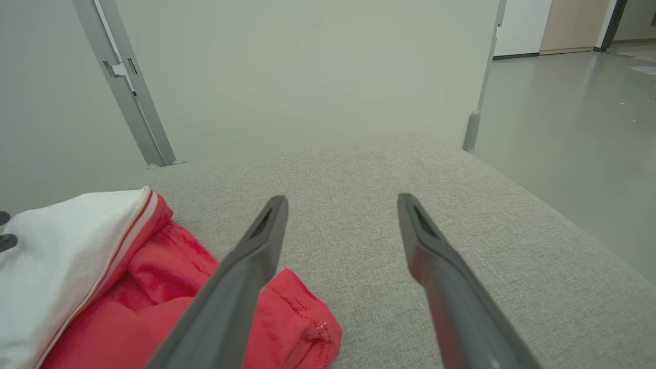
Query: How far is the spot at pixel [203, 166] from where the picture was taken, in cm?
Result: The estimated depth of the spot at pixel [203, 166] from the camera is 41.1 cm.
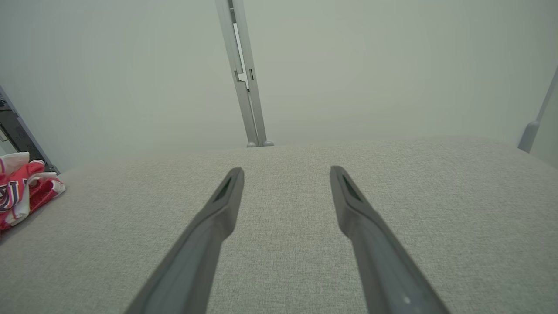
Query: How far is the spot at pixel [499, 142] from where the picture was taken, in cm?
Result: The estimated depth of the spot at pixel [499, 142] from the camera is 38.0 cm.
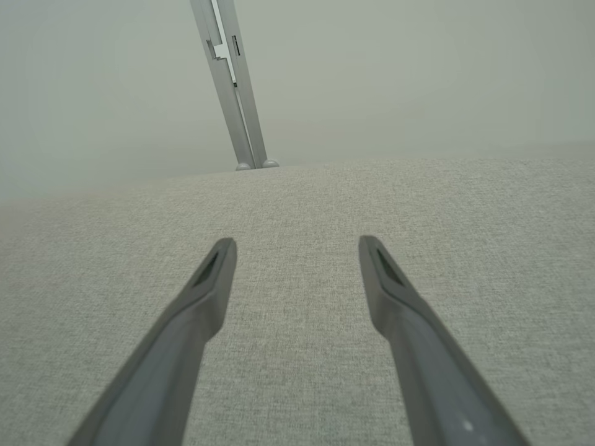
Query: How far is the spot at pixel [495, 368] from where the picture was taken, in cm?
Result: The estimated depth of the spot at pixel [495, 368] from the camera is 15.0 cm.
